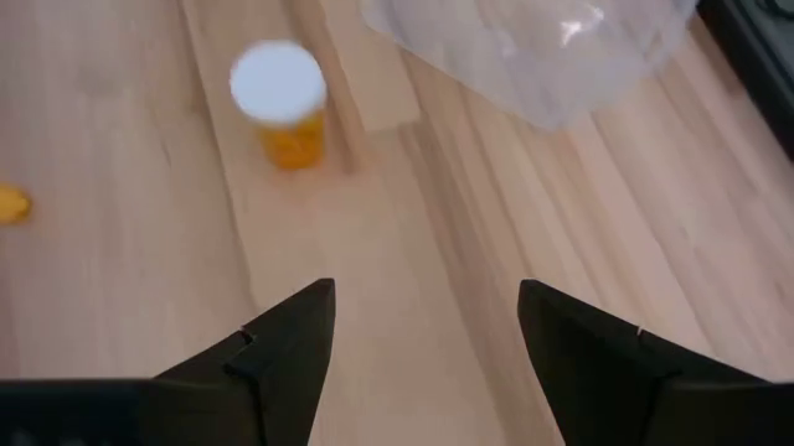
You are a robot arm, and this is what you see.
breadth of the white cap:
4.6 centimeters
the white cap depth value:
19.8 centimeters
